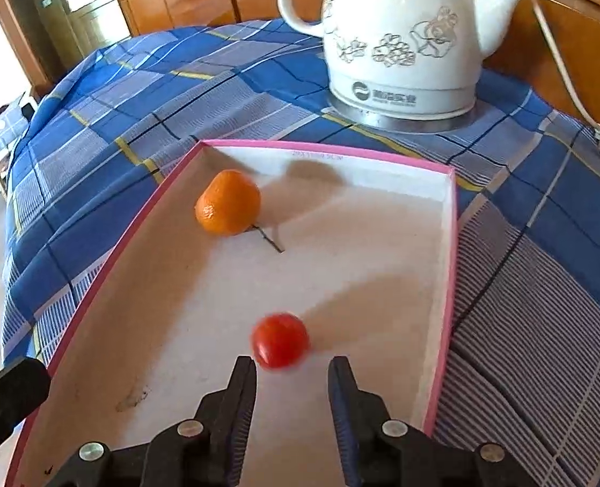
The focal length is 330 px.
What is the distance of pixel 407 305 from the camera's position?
0.17m

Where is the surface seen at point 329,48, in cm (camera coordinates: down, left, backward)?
(-17.8, -2.8, -26.2)

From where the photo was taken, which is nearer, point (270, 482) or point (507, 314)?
point (270, 482)

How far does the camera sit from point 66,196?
0.884 feet

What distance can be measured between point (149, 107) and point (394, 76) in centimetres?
32.7

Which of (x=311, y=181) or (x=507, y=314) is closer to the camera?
(x=507, y=314)

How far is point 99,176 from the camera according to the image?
0.28 metres

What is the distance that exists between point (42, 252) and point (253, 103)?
250 millimetres

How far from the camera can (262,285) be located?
0.19m

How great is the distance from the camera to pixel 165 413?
145 mm

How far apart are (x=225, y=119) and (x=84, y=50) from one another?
416.7cm

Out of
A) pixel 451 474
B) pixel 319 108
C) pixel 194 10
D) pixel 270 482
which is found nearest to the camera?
pixel 451 474

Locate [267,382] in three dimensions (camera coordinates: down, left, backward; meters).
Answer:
(0.068, 0.016, -0.151)

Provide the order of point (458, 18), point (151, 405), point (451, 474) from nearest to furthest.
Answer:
point (451, 474) < point (151, 405) < point (458, 18)

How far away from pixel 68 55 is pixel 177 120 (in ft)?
13.29

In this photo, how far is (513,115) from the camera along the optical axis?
0.931 feet

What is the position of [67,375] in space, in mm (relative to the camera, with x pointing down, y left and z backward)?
(74, 137, -148)

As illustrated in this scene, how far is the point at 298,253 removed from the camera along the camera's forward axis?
7.78 inches

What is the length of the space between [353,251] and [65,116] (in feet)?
2.03

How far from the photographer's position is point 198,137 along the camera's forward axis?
0.29 meters

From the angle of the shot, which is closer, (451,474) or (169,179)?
(451,474)

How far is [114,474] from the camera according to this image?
56mm

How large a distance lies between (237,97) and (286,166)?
15.8cm
